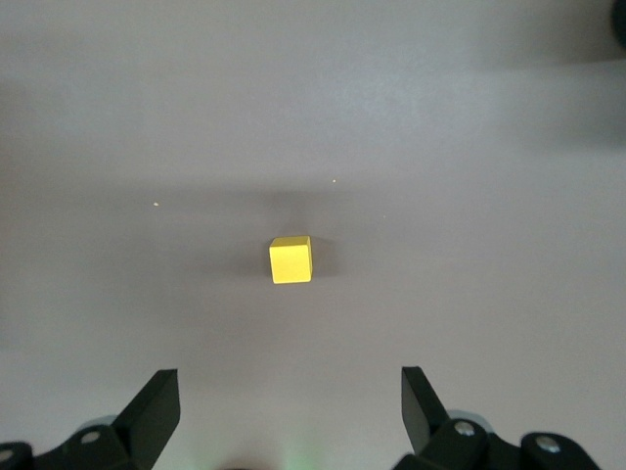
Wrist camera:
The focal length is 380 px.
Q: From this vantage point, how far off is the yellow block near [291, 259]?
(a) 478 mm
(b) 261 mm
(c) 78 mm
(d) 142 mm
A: (a)
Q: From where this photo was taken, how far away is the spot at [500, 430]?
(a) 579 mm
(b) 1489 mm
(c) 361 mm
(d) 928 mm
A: (a)
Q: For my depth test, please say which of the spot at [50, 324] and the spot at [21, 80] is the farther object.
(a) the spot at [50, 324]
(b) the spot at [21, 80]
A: (a)
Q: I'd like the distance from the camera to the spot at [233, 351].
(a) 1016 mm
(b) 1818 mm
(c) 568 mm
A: (c)
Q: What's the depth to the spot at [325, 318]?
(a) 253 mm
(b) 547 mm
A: (b)
